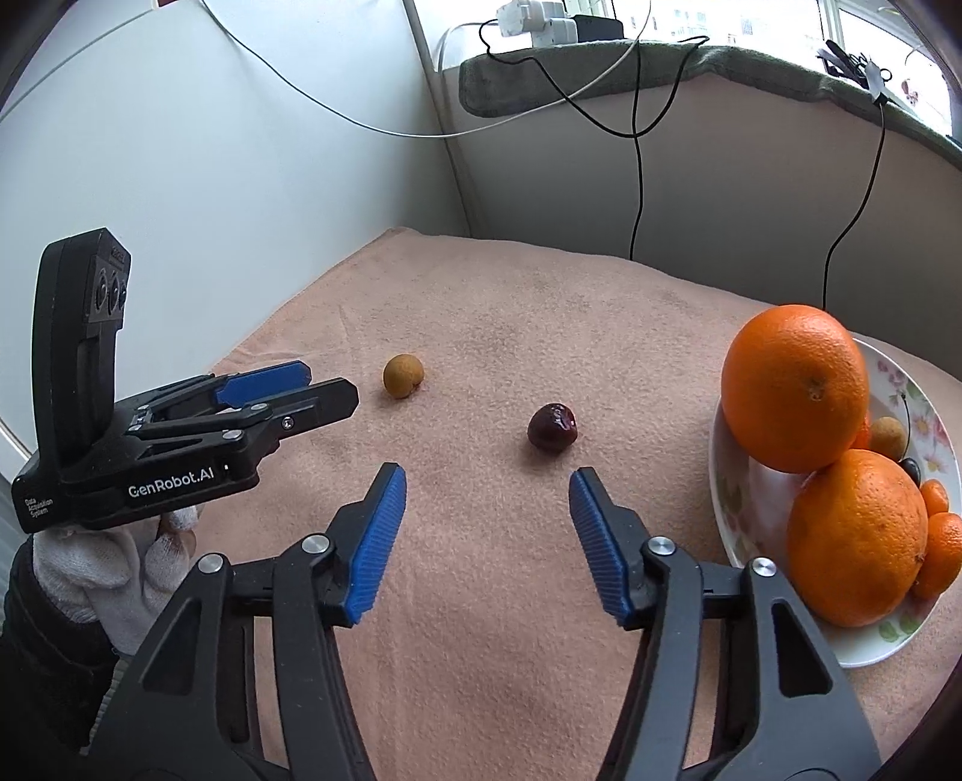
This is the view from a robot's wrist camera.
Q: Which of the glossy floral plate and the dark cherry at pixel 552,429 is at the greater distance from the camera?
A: The dark cherry
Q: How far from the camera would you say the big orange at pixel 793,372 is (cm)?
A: About 8.5 cm
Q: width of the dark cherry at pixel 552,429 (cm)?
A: About 2.5 cm
